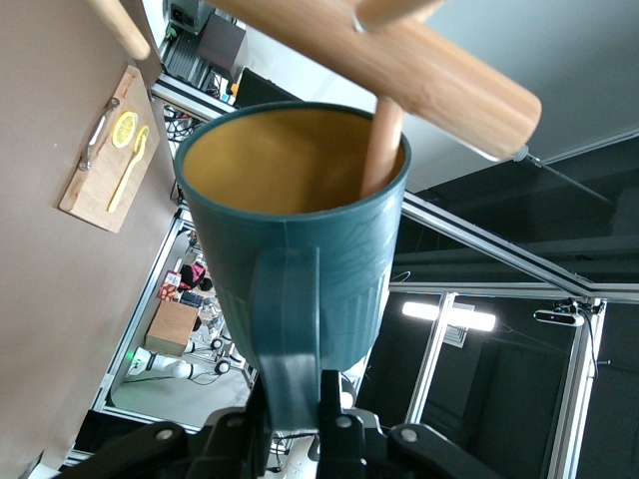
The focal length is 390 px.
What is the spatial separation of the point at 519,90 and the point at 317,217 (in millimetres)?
77

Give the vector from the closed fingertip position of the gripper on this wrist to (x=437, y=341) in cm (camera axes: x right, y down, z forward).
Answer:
(48.3, 34.0, 141.9)

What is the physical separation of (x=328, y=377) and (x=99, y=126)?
559mm

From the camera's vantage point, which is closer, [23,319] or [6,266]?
[6,266]

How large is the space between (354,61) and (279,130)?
0.06m

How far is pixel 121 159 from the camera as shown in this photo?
2.207 feet

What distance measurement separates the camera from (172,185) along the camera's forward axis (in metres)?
1.47

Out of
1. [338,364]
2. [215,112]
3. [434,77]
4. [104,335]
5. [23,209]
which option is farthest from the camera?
[104,335]

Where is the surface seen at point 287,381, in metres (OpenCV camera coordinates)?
(-0.010, 0.039, 0.109)

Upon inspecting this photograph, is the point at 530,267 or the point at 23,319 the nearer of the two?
the point at 23,319

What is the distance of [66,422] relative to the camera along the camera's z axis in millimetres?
1300

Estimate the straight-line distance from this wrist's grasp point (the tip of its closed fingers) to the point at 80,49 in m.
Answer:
0.46

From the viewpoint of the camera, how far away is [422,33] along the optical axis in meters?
0.11

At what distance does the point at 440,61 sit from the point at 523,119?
0.109 feet

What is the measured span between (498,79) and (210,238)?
0.329ft

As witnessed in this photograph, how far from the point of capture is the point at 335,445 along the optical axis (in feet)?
0.34

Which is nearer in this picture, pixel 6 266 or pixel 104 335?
pixel 6 266

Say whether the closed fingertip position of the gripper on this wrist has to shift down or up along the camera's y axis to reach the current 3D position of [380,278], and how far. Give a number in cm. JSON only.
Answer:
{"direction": "up", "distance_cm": 5.0}

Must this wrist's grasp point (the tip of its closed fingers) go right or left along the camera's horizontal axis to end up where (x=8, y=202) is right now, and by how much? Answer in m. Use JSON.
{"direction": "left", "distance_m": 0.322}

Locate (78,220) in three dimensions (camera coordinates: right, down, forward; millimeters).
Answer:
(-402, -39, 632)

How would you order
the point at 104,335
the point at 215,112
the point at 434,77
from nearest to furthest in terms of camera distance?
the point at 434,77
the point at 215,112
the point at 104,335

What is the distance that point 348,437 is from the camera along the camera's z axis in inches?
4.31

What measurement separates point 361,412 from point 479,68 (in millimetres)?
117

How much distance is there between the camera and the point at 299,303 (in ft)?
0.32

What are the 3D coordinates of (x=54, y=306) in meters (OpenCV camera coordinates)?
(-0.482, 0.113, 0.689)

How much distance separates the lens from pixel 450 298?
165.7 centimetres

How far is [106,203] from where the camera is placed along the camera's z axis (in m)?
0.69
